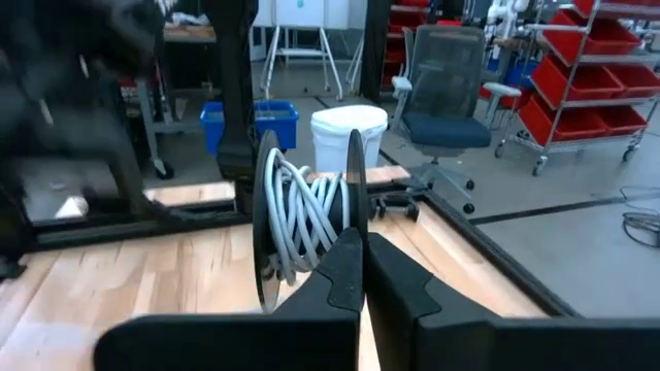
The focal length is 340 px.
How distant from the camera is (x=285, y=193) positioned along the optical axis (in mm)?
130

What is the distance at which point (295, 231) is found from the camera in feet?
0.412

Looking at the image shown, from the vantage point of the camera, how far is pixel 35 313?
0.425 metres

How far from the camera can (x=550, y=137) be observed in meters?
2.637

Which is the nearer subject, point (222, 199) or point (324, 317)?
point (324, 317)

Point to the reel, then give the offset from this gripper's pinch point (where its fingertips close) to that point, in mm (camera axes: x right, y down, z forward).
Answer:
[308,210], offset (-19, -10, 16)

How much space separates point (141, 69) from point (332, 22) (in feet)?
15.461

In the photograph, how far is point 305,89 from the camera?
4884mm

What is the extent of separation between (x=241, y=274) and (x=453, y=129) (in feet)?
6.023

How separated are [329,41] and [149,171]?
141.93 inches

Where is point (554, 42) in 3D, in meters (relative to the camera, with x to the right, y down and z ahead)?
(1.689, -1.096, 2.510)

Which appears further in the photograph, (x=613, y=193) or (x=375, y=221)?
(x=613, y=193)

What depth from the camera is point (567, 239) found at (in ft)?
6.364

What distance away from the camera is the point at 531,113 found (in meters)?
2.791

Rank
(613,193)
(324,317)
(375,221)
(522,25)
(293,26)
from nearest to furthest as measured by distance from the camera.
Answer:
(324,317)
(375,221)
(613,193)
(522,25)
(293,26)

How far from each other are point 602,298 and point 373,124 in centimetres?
136.1

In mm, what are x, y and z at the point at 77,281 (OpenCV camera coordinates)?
(-365, 136, 476)

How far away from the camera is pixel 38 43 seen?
0.212 meters
